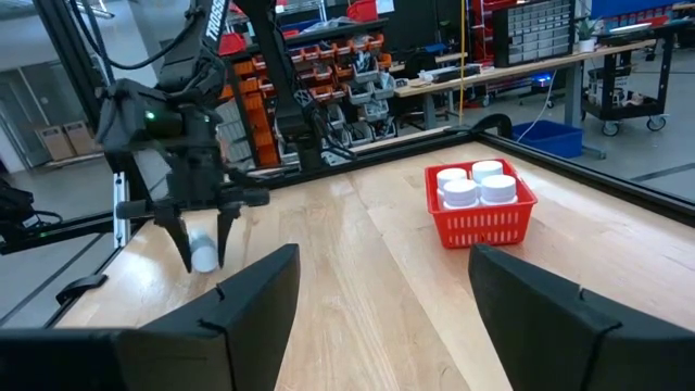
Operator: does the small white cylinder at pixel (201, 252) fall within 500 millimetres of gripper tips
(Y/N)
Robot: Y
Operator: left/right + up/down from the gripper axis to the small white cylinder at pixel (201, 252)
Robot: left: 207 millimetres, then down: 175 millimetres
